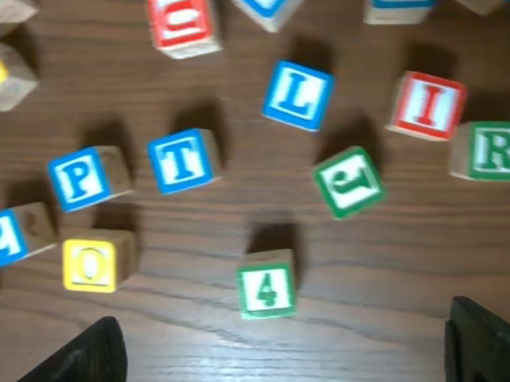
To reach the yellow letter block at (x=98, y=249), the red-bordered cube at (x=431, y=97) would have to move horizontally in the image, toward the left.
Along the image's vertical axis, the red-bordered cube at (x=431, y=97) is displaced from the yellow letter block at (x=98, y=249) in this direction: up.
